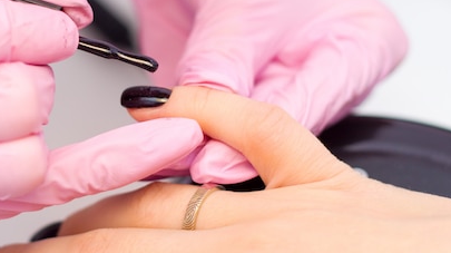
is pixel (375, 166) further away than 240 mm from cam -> Yes.
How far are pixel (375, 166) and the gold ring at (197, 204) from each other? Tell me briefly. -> roughly 70 mm
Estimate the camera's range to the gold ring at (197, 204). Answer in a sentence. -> It's about 312 mm away.
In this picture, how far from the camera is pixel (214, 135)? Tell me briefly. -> Somewhere near 311 mm.
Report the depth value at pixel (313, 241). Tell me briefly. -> 289 mm from the camera.
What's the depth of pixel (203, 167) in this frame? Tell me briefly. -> 313 mm.
